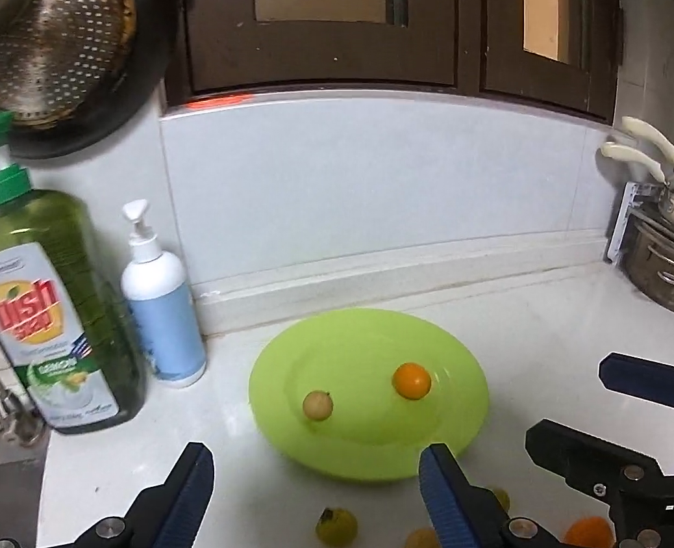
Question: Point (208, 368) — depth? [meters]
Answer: 0.392

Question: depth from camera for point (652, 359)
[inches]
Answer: 16.0

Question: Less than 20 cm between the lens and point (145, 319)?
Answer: No.

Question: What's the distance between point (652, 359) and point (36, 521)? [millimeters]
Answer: 723

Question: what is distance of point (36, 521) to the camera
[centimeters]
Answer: 22.1

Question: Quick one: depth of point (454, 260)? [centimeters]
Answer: 51.9

